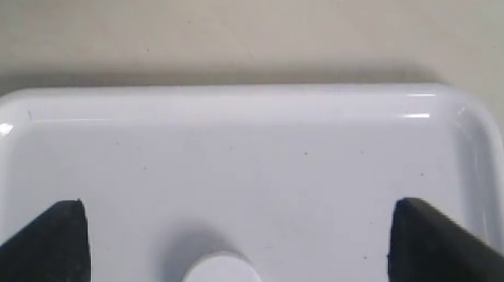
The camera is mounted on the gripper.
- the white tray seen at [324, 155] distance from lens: 10.8 inches
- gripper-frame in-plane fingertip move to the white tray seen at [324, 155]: right 1.8 inches, down 2.1 inches
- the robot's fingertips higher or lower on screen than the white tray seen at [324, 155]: lower
